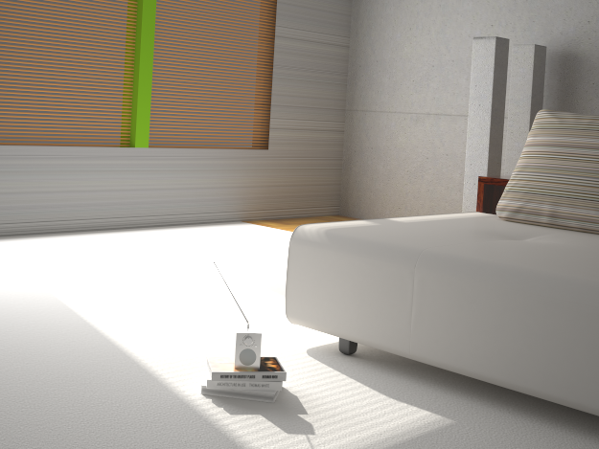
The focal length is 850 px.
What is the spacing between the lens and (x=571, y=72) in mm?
7000

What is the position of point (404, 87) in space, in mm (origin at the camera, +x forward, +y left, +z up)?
(8151, -1019, 1323)

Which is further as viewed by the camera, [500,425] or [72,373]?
[72,373]

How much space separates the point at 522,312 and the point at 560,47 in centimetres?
464

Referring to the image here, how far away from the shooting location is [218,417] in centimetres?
285

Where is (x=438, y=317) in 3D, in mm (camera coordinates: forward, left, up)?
(3244, -516, -342)

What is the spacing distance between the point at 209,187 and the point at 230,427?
4.83 meters

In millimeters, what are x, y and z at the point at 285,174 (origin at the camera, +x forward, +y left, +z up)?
(8149, 139, 480)

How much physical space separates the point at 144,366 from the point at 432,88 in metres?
5.29

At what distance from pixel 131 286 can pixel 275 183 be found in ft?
11.5

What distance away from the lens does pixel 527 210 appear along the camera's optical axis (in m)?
4.35

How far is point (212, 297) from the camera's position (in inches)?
181

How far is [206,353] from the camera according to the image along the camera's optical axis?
3.56m

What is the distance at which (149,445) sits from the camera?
102 inches

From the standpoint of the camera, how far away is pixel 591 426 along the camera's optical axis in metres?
3.04

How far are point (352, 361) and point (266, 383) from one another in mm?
646

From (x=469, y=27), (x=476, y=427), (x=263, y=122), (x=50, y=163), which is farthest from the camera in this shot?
(x=263, y=122)

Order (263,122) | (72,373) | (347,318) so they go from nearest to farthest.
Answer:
(72,373)
(347,318)
(263,122)

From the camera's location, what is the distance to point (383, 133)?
8.36 m

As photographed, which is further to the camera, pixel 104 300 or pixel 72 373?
pixel 104 300

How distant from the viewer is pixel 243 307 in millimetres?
4415

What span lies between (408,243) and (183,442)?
4.17ft

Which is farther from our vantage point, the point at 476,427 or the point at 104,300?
the point at 104,300
